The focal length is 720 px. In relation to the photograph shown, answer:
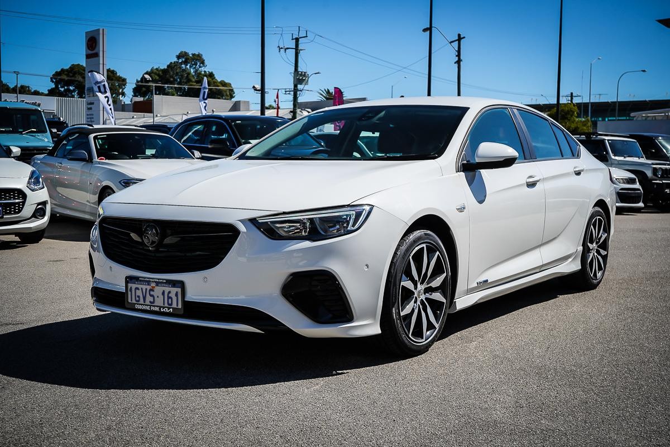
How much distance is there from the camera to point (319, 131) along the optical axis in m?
5.66

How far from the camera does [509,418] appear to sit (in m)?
3.45

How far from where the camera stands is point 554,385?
3.94 meters

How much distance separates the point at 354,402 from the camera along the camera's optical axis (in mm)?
3648

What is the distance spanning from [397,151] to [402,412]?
2.07 metres

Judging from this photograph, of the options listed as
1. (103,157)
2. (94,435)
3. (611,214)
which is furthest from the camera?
(103,157)

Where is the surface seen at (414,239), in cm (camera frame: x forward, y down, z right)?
(424, 10, 47)

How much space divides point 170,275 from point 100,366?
71cm

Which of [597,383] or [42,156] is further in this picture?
[42,156]

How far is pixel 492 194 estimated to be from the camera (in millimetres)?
4973

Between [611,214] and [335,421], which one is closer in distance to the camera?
[335,421]

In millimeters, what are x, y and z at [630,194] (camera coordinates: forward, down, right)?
(15195, -615, 6207)

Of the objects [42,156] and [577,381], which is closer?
[577,381]

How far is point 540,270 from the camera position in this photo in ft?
18.8

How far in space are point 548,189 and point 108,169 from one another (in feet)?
22.4

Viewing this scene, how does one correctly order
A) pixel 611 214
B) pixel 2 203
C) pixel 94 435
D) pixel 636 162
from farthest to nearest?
pixel 636 162 > pixel 2 203 > pixel 611 214 > pixel 94 435

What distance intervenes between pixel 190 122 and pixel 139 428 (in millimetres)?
11528

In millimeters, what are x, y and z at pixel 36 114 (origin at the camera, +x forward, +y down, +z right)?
(22859, -3430, -9425)

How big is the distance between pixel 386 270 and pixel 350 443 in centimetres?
117

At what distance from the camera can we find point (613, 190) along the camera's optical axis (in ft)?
23.6

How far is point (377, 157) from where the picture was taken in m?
5.00

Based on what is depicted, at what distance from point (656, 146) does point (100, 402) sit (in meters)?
18.0

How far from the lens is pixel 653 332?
16.9ft
